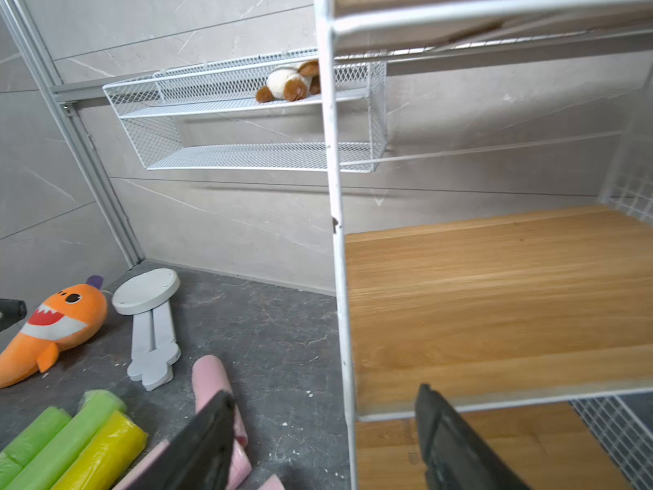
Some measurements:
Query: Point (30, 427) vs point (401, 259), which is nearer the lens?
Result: Point (401, 259).
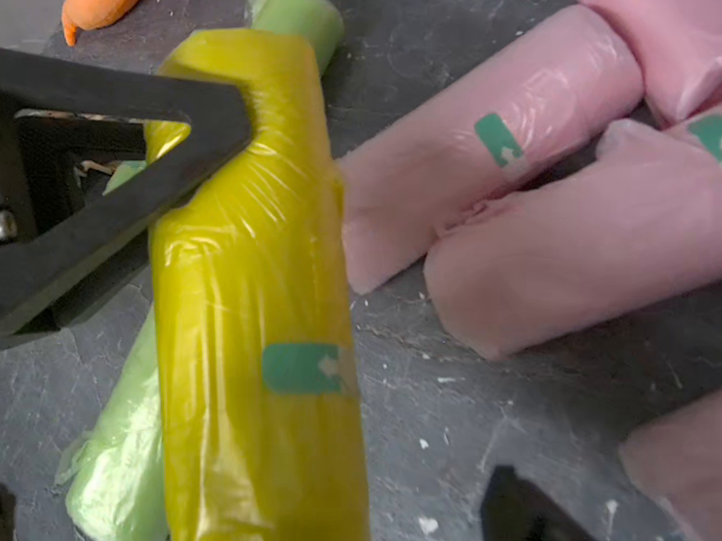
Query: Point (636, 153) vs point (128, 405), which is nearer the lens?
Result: Point (636, 153).
